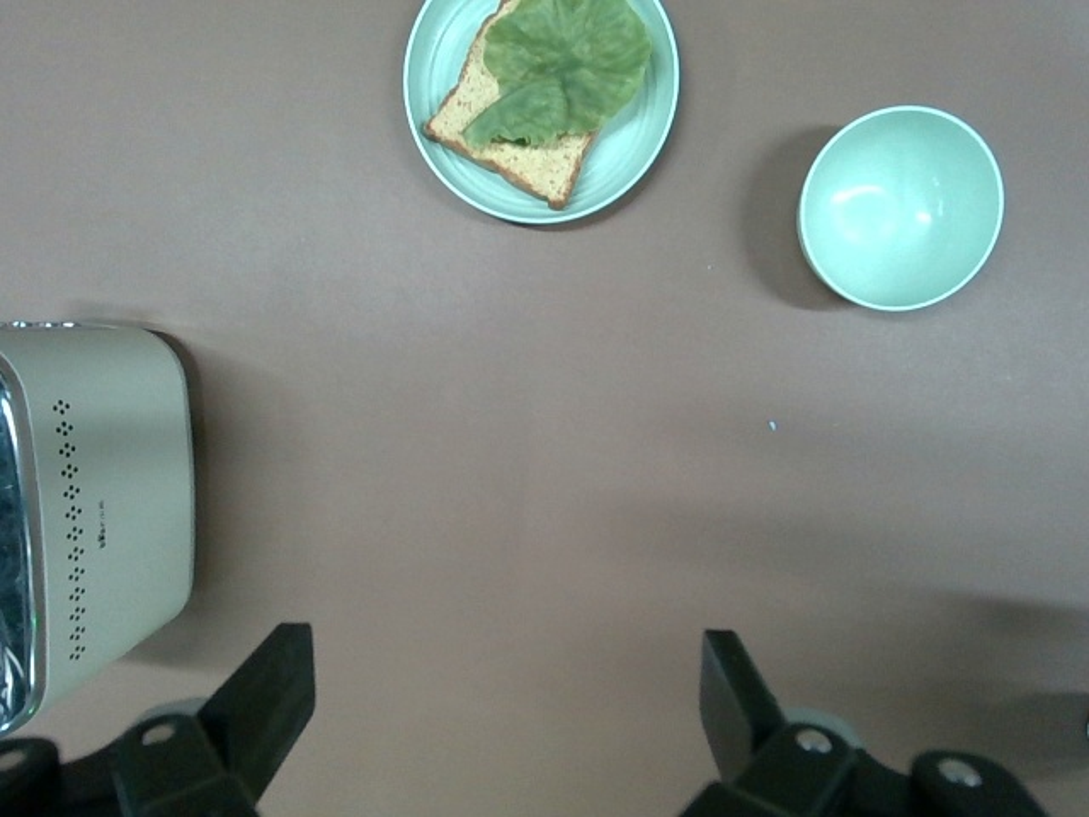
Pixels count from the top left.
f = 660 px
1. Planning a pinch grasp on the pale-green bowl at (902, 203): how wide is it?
About 0.132 meters.
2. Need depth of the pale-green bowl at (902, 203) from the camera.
About 0.476 meters.
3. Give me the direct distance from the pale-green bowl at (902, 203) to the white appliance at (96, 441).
About 0.579 meters.
